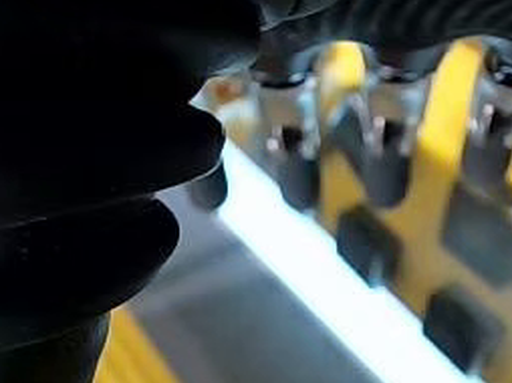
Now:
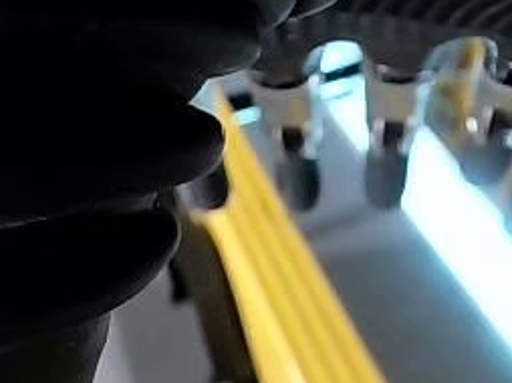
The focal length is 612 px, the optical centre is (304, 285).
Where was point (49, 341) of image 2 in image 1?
on the gripper
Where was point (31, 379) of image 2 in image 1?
on the gripper
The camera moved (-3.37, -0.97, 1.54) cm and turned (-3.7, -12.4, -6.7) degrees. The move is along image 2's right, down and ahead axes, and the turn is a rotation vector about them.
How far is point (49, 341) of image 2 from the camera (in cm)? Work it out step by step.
Match in image 1: it moves with the camera, so can't triangulate
Depth by eye: about 6.1 cm
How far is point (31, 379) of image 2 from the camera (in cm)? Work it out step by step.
Match in image 1: it moves with the camera, so can't triangulate
Depth by eye: about 6.3 cm
